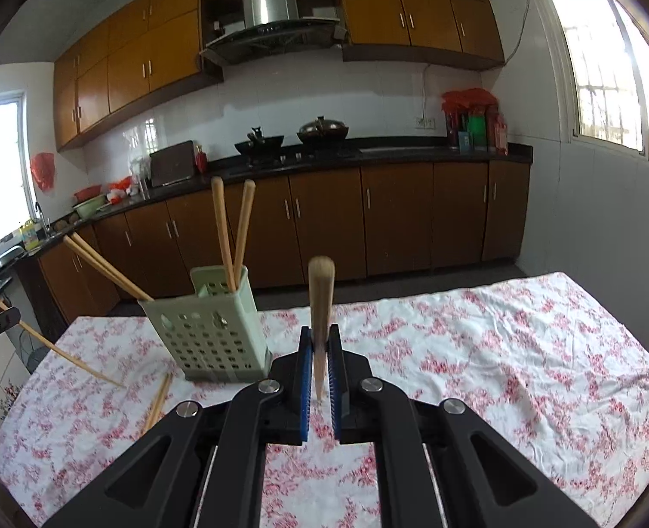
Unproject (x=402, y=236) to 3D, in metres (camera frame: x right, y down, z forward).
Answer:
(0.443, -0.156, 1.466)

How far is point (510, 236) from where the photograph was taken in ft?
4.783

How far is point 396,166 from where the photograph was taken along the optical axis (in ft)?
4.225

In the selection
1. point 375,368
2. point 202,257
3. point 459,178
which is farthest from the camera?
point 202,257

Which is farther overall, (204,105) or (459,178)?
(204,105)

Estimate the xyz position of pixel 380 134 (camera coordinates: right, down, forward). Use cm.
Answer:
(40.0, -92.2, 170.4)

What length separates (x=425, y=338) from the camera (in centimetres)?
35.1

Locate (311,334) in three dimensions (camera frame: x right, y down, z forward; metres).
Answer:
(-0.005, 0.030, 0.110)

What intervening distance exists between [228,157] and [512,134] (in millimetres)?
2058

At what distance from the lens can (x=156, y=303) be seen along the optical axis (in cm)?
24.4

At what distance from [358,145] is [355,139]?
5.1cm

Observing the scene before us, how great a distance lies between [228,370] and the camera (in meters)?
0.301

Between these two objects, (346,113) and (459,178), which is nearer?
(459,178)

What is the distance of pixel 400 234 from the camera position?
1460 mm

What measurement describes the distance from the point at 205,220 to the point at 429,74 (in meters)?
1.854

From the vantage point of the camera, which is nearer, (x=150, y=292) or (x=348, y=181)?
(x=348, y=181)

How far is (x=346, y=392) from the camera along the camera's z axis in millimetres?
76

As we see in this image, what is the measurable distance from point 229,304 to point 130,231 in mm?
1669

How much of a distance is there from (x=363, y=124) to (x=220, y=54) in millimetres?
1096

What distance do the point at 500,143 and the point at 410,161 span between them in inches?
26.88

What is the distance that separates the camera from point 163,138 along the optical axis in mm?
1652

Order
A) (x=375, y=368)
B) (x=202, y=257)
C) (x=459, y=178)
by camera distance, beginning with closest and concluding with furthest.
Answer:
(x=375, y=368) → (x=459, y=178) → (x=202, y=257)

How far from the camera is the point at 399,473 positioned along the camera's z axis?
0.144 feet
